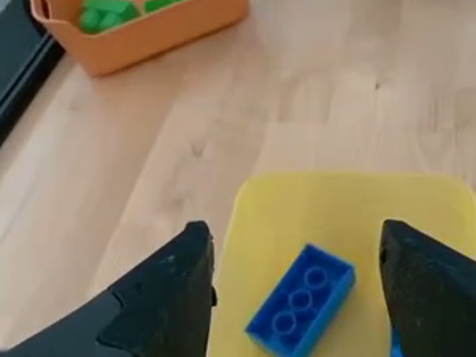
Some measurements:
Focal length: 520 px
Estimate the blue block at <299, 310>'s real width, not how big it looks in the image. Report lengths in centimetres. ~3.5 cm
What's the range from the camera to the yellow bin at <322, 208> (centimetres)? ~30.1 cm
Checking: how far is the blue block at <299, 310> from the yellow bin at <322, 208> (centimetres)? ~5.9 cm
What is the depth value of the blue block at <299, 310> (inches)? ~11.1 in
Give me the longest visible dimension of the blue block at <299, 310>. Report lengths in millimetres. ~65 mm
